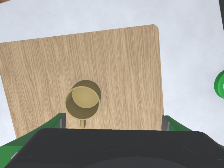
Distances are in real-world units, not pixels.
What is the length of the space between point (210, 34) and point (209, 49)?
37mm

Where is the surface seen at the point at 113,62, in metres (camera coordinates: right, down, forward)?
(0.005, -0.059, 0.469)

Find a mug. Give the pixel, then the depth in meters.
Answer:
(83,101), 0.484 meters

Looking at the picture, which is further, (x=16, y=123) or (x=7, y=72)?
(x=16, y=123)

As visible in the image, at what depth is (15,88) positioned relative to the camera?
0.475 meters

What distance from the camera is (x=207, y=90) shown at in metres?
0.492

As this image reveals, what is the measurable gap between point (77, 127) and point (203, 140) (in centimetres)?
46.7

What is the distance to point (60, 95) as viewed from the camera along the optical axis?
0.483 m

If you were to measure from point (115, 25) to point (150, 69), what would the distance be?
150 mm

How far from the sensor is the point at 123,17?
0.446 meters

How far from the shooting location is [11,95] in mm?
478

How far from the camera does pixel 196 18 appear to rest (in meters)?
0.452

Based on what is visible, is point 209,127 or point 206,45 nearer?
point 206,45

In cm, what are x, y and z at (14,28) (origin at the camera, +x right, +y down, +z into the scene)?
(-25.1, -14.2, 44.4)

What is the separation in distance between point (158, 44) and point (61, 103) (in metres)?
0.314

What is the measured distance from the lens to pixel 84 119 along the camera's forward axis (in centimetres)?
41.3

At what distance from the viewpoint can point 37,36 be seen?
45.0 cm

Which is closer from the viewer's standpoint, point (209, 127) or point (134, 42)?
point (134, 42)
